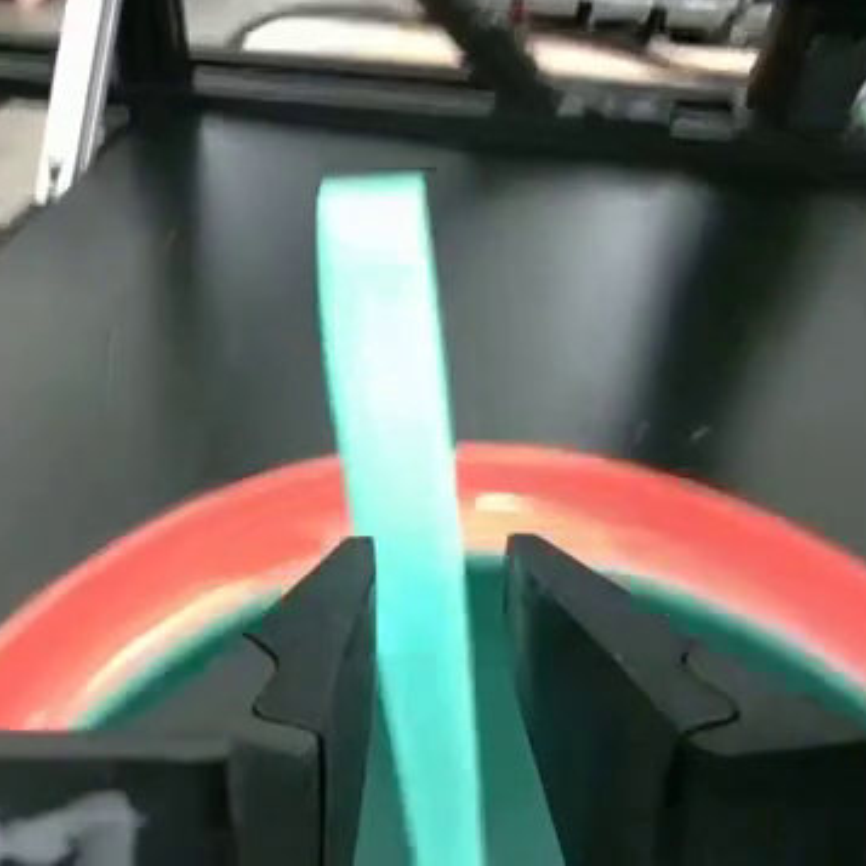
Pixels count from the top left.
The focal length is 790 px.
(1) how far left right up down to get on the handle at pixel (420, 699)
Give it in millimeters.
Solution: 3 mm left and 13 mm down, then it's aligned.
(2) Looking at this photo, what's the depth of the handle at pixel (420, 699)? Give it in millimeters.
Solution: It's about 103 mm away.
